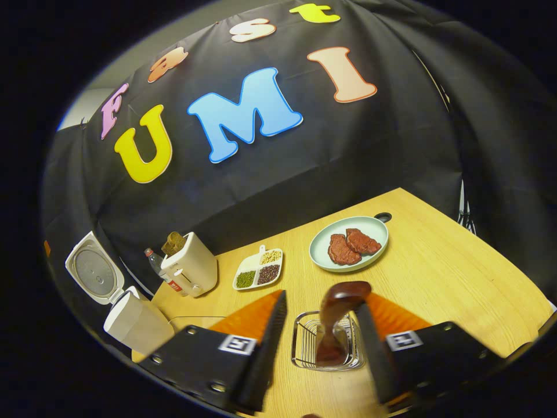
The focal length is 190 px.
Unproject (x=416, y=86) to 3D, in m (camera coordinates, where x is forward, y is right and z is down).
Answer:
(0.390, 0.464, -0.526)

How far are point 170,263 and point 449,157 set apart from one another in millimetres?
1071

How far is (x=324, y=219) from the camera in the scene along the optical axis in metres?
0.627

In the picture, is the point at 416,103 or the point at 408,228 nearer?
the point at 408,228

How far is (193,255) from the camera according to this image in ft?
1.737

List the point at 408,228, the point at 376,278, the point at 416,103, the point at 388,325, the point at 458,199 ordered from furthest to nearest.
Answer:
the point at 458,199
the point at 416,103
the point at 408,228
the point at 376,278
the point at 388,325

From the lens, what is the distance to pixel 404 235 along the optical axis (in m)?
0.361

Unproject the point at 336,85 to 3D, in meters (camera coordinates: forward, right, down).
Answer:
(0.487, 0.172, -0.488)

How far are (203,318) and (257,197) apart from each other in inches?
19.37

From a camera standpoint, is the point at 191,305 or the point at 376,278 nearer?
the point at 376,278

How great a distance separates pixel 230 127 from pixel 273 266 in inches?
21.18

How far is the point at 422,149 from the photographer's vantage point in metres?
0.497

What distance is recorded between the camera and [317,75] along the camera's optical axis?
48.5 cm

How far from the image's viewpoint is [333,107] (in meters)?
0.523

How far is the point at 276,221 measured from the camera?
2.279ft

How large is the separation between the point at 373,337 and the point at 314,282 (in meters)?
0.341

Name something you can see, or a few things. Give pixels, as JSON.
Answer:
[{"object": "wooden spoon", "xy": [337, 316]}, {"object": "rice cooker", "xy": [138, 328]}, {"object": "wire chopstick holder", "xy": [306, 348]}]

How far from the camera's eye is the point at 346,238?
0.438 metres
